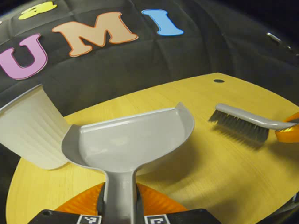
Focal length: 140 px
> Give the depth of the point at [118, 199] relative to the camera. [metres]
0.097 m.
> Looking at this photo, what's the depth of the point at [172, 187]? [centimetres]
Roughly 22.0 cm from the viewpoint.
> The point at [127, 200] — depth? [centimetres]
About 9.6 cm.
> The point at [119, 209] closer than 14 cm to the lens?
Yep.
